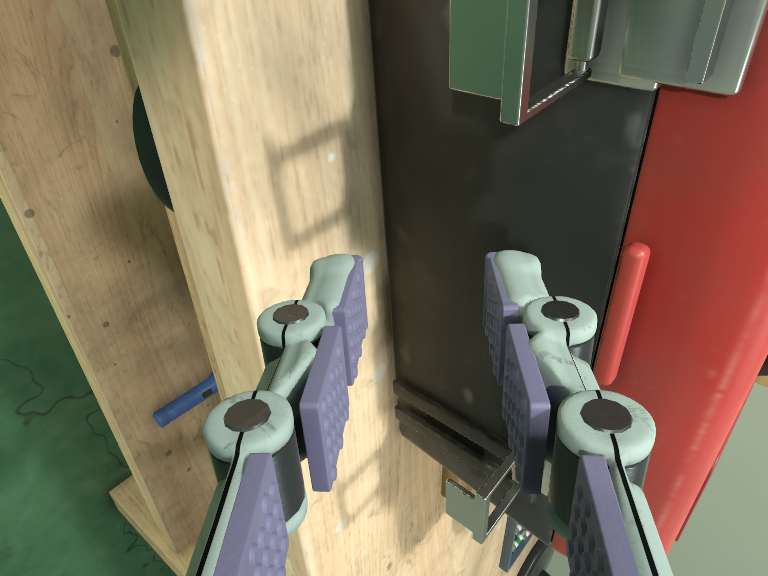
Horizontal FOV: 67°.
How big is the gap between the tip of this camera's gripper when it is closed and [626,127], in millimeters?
104

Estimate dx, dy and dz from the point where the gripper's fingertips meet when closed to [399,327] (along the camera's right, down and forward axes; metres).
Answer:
(-0.001, 0.014, 0.203)

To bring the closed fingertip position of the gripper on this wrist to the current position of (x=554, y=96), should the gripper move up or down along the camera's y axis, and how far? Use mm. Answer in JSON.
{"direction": "up", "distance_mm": 64}

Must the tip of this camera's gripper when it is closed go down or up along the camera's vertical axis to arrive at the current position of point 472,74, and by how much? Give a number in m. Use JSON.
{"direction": "up", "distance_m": 0.067}

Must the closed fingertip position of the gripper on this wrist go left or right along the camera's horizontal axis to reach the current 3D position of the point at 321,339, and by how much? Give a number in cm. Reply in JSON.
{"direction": "left", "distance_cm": 2.2}

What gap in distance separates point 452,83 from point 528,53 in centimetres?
2.4

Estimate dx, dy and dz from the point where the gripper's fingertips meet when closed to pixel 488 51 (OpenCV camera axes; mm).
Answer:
(17, -70, 9)

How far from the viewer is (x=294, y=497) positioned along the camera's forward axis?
0.332ft

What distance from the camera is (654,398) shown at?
0.238 m

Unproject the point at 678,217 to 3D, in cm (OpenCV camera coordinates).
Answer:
(9.8, -2.3, 19.1)

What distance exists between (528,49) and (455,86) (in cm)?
2.4

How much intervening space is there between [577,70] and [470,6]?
0.049 meters

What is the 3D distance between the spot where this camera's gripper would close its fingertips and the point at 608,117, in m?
0.104

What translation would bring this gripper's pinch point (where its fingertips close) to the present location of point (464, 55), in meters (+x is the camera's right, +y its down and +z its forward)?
(0.012, -0.071, 0.014)

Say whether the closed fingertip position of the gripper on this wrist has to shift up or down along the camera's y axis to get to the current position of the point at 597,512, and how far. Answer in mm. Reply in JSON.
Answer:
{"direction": "down", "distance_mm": 21}

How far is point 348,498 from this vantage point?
0.394 metres

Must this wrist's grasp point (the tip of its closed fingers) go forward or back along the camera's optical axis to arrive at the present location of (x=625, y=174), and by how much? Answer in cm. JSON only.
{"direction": "forward", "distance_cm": 5.6}

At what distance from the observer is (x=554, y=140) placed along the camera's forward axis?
0.207 m

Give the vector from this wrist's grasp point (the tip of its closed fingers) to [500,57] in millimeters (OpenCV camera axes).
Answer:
(20, -68, 8)

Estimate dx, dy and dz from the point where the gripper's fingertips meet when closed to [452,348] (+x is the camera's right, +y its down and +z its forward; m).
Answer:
(0.028, 0.024, 0.176)
